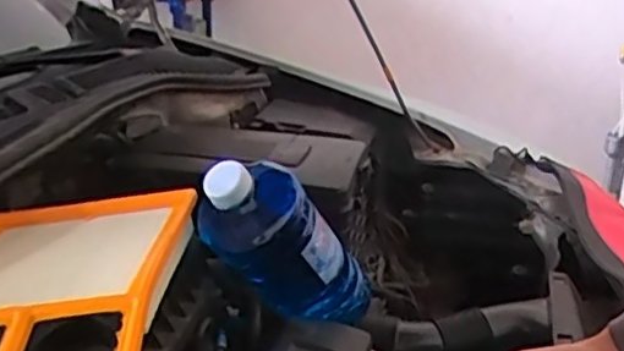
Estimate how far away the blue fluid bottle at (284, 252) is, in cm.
72.8
